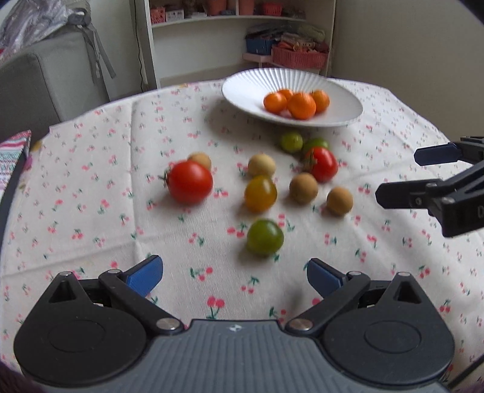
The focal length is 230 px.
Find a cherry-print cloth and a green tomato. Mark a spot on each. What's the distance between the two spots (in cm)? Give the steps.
Cherry-print cloth: pixel (93, 208), depth ≈ 20.3 cm
Green tomato: pixel (264, 235), depth ≈ 16.1 cm
Gap in the image plane ≈ 17.1 cm
Depth gap = 20.3 - 16.1 = 4.2 cm
Total distance = sqrt(gap in the image plane^2 + depth gap^2) = sqrt(17.1^2 + 4.2^2) = 17.6 cm
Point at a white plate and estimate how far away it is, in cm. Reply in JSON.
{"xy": [246, 89], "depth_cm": 32.0}
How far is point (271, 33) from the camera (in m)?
1.00
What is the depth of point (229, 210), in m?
0.20
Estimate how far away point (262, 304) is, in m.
0.15
